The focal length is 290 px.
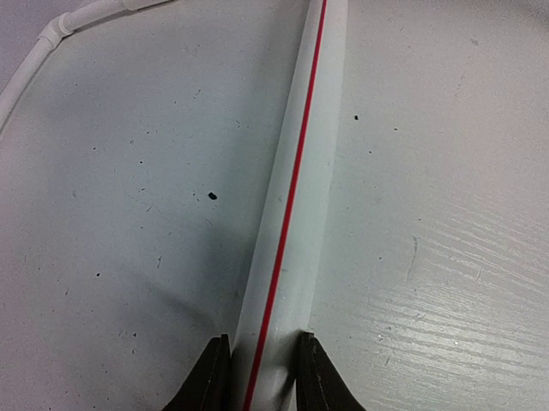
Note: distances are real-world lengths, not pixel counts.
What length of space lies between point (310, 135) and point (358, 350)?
0.092 meters

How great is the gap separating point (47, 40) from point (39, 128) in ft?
0.611

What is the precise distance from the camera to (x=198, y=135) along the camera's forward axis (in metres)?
0.147

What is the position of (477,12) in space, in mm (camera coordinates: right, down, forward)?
(153, -137, 143)

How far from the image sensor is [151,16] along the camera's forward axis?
0.222 m

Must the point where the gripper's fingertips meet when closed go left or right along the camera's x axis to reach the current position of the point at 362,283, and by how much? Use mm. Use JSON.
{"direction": "right", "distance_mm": 36}

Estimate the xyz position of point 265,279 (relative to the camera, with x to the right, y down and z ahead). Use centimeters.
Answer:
(-0.1, 2.9, 10.5)

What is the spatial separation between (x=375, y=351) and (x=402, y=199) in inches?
2.42

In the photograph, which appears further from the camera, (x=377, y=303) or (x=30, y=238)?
(x=30, y=238)

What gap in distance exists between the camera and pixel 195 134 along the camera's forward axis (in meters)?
0.148

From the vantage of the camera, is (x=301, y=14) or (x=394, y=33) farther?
(x=301, y=14)

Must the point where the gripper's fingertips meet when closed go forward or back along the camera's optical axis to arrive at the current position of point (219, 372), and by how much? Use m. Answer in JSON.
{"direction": "back", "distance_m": 0.018}

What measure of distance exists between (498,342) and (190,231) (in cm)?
14.2

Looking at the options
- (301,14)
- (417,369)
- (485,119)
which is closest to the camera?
(417,369)

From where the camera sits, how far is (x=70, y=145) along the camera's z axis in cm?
17.6

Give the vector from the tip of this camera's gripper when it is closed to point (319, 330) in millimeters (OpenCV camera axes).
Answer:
(19, -3, 7)

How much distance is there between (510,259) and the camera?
0.300 feet

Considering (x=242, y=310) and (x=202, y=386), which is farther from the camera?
(x=242, y=310)

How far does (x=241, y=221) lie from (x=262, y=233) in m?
0.013

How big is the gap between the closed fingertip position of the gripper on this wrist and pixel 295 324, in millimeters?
13

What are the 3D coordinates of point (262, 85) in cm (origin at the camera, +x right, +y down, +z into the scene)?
(-0.3, -6.2, 15.0)

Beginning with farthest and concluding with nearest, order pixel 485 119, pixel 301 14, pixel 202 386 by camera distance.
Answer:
pixel 301 14
pixel 485 119
pixel 202 386

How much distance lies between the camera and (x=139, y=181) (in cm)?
14.5

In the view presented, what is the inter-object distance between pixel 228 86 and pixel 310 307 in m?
0.122

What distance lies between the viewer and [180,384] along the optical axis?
103 millimetres

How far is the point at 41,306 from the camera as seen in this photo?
0.134 m

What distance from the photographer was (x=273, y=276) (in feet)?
0.343
